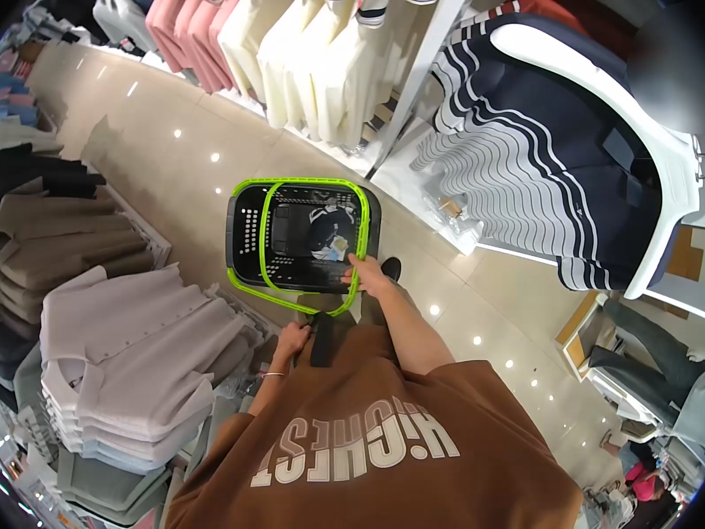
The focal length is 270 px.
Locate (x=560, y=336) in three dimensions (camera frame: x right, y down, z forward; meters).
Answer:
(1.422, 0.476, 1.385)

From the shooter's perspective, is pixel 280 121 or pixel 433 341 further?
pixel 280 121

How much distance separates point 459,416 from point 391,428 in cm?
7.4

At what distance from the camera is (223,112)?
1241 mm

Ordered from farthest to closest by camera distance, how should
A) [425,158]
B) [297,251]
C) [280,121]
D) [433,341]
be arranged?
[297,251], [425,158], [280,121], [433,341]

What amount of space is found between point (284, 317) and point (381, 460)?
134.0cm

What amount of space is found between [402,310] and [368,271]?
157 mm

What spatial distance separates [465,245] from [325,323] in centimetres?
89.1

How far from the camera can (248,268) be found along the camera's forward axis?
3.171 feet

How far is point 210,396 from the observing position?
0.510m

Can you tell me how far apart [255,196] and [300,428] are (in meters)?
0.980

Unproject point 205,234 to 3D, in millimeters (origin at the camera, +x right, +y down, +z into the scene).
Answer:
(-820, -174, 1342)

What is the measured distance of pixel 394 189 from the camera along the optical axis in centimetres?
118.7

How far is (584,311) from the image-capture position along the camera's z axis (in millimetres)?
1352

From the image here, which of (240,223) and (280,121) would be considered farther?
(240,223)

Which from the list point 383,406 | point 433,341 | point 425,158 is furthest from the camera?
point 425,158

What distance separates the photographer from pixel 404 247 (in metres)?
1.301

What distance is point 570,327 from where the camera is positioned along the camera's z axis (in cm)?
137.9

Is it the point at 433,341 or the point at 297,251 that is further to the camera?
the point at 297,251

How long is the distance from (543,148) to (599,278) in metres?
0.283

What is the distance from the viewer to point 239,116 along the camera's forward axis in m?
1.245

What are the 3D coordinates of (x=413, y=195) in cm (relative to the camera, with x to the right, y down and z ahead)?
(27.7, -31.5, 118.1)

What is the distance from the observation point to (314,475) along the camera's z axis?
0.176 metres
